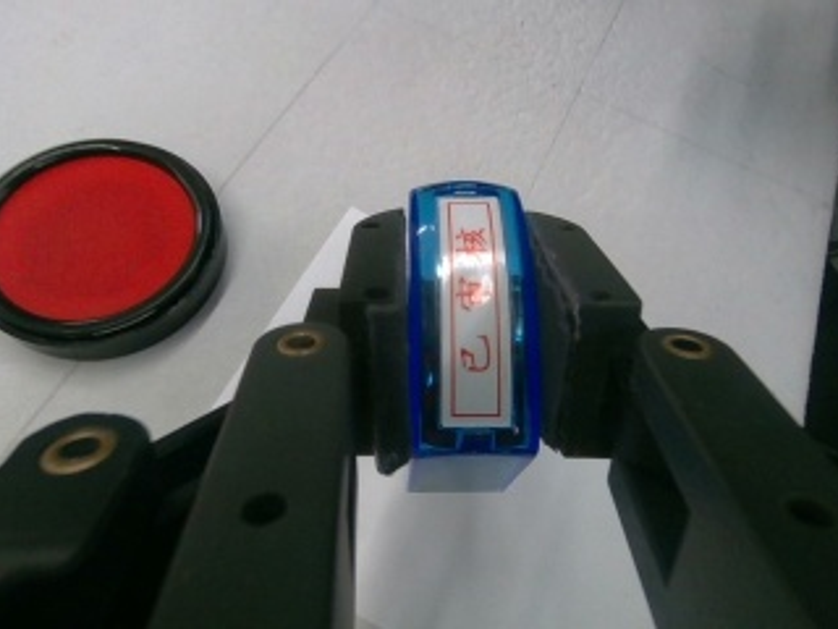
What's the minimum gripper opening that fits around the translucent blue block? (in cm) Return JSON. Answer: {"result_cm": 2.0}
